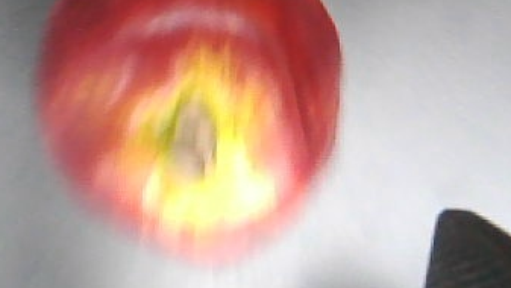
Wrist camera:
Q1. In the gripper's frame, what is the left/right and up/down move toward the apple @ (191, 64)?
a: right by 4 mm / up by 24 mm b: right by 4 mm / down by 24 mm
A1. a

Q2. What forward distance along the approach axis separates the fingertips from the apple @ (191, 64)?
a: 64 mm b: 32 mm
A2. b

